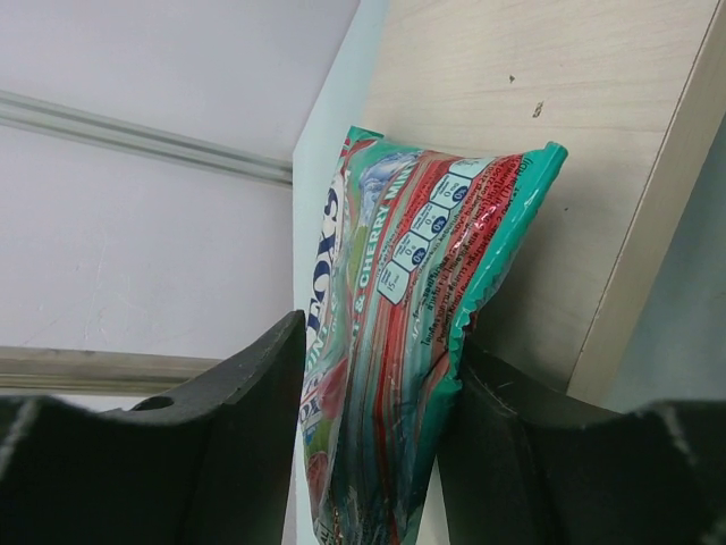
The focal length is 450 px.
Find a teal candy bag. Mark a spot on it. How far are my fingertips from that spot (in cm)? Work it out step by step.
Where the fingertips would meet: at (364, 325), depth ≈ 14.9 cm
Teal candy bag: at (424, 226), depth ≈ 11.1 cm
Ahead = object depth − fingertip depth = 11.1 − 14.9 = -3.8 cm
Right of the fingertips ≈ 1.5 cm
Down from the fingertips ≈ -2.9 cm
Total distance = √(ahead² + right² + down²) = √((-3.8)² + 1.5² + (-2.9)²) = 5.0 cm
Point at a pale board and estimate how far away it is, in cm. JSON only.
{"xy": [616, 80], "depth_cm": 10.9}
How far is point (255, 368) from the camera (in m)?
0.097
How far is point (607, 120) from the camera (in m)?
0.110
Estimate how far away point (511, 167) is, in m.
0.096
